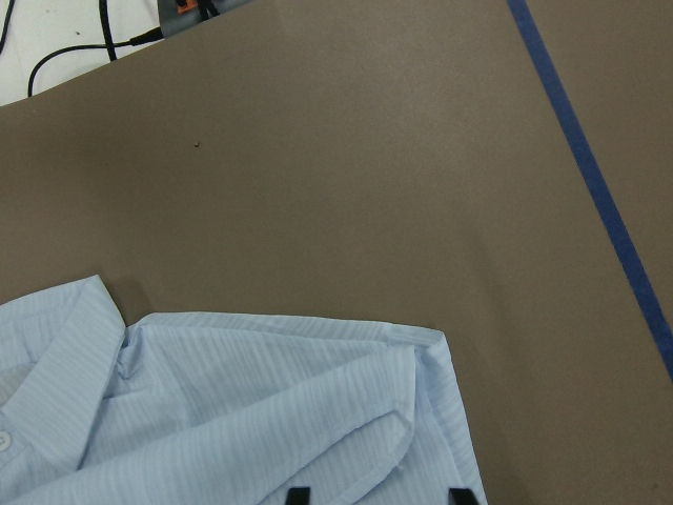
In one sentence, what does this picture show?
It shows a light blue striped garment with a collar and a button, lying on a brown surface marked with a dark blue line, with some black cables in the top left corner.
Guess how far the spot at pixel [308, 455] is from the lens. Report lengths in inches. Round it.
11 inches
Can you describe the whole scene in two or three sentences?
A pale blue, finely striped shirt with a collar lies partly folded on a flat brown surface. A dark blue line runs diagonally down the right side of the surface, and black cables lie on a white area at the top left. Two dark tips, probably the gripper's, poke in at the bottom edge.
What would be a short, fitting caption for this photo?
Folded striped shirt on a brown surface
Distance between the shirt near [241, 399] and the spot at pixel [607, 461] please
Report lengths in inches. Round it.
8 inches
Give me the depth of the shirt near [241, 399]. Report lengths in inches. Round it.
11 inches
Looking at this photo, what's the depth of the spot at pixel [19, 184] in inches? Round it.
13 inches
